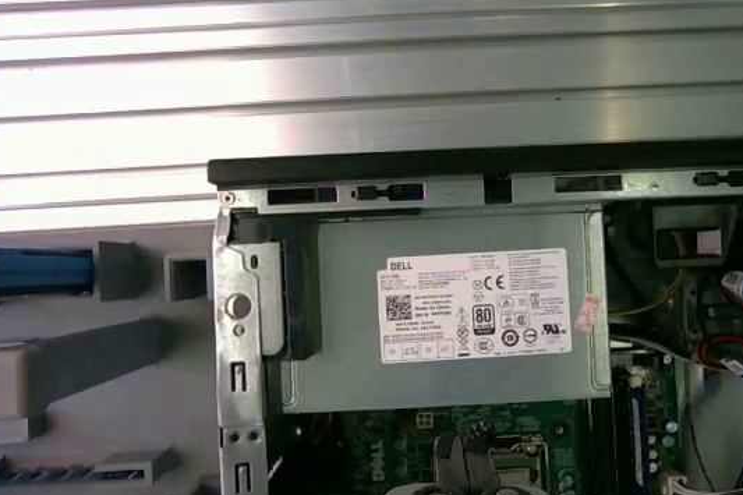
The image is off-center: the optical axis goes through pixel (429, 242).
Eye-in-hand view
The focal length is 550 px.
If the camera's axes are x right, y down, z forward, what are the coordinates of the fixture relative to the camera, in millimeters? [-175, 65, 263]
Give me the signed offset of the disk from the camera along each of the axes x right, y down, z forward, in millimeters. [-205, 17, 282]
